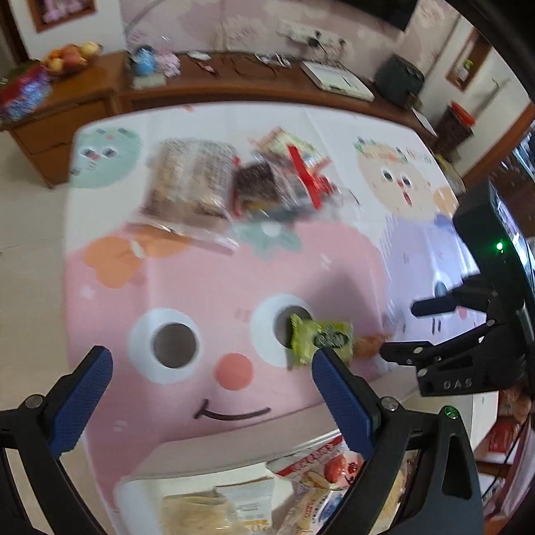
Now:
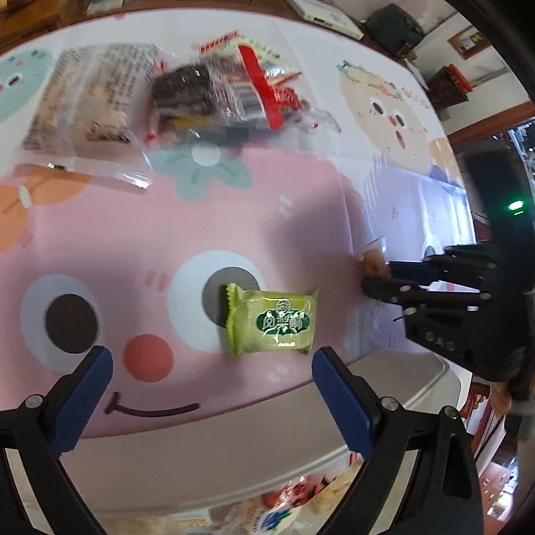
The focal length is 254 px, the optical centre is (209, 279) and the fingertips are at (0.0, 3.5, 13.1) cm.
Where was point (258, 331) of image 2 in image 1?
[314, 347]
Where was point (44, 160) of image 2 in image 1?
[159, 224]
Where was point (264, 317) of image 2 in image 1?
[318, 338]
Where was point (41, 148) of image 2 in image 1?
[159, 215]
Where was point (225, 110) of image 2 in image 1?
[284, 197]
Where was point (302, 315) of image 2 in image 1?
[343, 335]
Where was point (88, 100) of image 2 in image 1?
[194, 184]
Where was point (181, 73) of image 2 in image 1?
[253, 169]
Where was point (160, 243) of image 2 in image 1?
[244, 289]
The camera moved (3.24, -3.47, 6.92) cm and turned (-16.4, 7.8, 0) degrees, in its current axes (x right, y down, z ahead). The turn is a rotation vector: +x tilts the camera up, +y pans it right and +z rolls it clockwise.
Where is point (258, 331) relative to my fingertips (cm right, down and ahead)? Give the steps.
In image 1: (314, 347)
Lens distortion: too large to triangulate
Depth ≈ 15.3 cm
Right of the camera = (x - centre x) · depth / focal length = (258 - 209) · 15.3 / 254 = 3.0 cm
Down from the camera = (y - centre y) · depth / focal length = (331 - 279) · 15.3 / 254 = 3.1 cm
From the fingertips = (right, down, depth) - fingertips = (3.0, 3.1, 15.3) - (0.0, 3.5, 13.1) = (3.0, -0.4, 2.2) cm
Between the fingers? no
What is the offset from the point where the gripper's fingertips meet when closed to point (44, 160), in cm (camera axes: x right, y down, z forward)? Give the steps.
In image 1: (159, 224)
Lens distortion: too large to triangulate
Depth ≈ 12.7 cm
Right of the camera ≈ -10.8 cm
Down from the camera ≈ -7.8 cm
From the fingertips = (right, down, depth) - fingertips = (-10.8, -7.8, 12.7) - (0.0, 3.5, 13.1) = (-10.8, -11.3, -0.4) cm
Between the fingers? no
